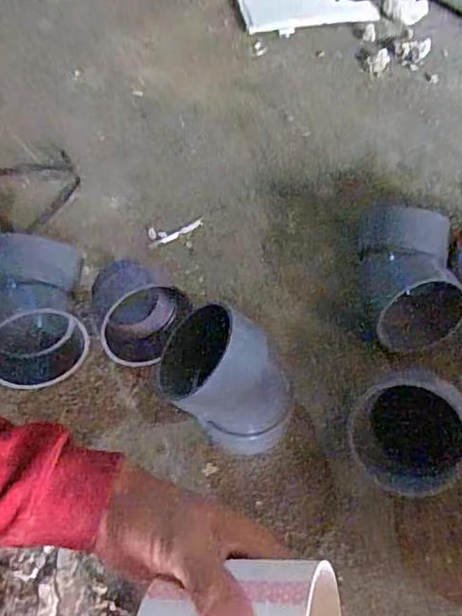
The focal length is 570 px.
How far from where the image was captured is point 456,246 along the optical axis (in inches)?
23.31

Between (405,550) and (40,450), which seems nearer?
(40,450)

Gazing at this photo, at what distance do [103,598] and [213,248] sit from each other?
0.395m

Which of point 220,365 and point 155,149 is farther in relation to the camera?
point 155,149

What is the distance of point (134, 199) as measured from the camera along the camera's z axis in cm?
73.5

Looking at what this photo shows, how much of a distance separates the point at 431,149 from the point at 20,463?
0.681 metres

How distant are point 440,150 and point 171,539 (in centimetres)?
67.7

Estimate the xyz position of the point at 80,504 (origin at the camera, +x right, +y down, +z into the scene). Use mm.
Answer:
(-84, 110, 317)

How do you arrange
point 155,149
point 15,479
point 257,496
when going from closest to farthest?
point 15,479 → point 257,496 → point 155,149

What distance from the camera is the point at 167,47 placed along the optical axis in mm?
934

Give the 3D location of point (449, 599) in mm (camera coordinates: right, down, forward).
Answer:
(194, 259, 486)

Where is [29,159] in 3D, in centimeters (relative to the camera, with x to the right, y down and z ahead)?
(-26.0, -19.2, 75.6)

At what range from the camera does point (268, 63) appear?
2.979 feet

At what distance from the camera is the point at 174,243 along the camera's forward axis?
0.699 m

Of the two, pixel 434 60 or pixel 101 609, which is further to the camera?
pixel 434 60

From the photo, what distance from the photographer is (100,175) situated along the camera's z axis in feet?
2.458

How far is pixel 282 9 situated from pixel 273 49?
0.094m

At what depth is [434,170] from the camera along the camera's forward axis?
767mm

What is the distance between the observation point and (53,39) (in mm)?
873

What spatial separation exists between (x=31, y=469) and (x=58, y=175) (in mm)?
512

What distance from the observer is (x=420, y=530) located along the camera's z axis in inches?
20.23

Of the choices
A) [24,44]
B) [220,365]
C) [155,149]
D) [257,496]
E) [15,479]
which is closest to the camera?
[15,479]

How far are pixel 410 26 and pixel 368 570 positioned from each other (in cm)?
84.6
